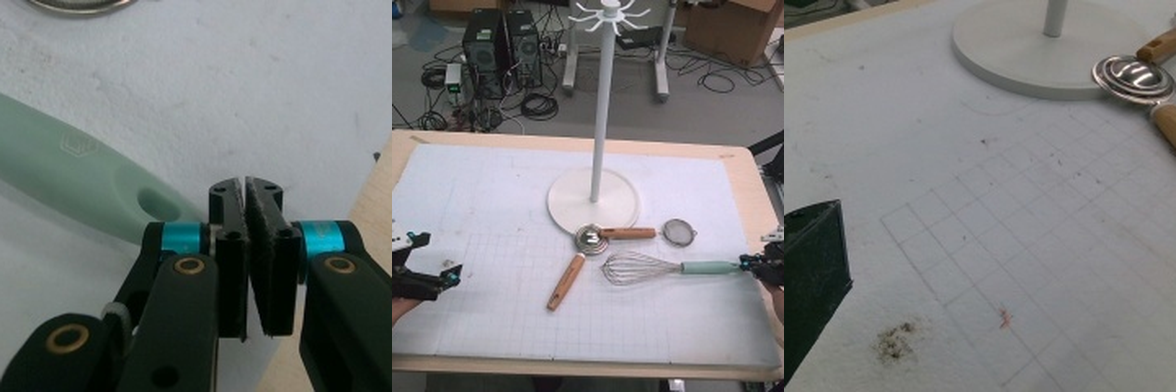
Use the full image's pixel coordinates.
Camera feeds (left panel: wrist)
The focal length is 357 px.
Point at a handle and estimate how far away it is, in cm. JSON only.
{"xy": [22, 154], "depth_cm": 11.1}
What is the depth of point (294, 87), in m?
0.138
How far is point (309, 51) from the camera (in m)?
0.145
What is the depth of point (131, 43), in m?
0.143
